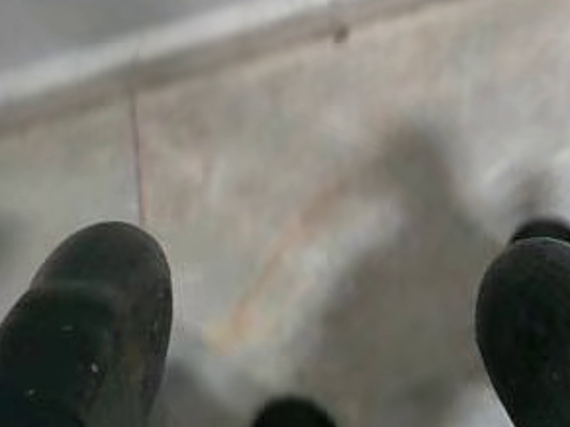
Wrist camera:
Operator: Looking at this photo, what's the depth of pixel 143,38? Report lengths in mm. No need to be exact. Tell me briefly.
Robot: Roughly 573 millimeters.
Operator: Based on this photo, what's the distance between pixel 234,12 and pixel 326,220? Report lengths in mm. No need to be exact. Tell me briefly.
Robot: roughly 188 millimeters
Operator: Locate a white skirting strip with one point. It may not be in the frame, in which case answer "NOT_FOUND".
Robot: 283,14
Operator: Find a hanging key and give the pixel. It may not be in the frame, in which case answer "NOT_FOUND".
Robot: NOT_FOUND
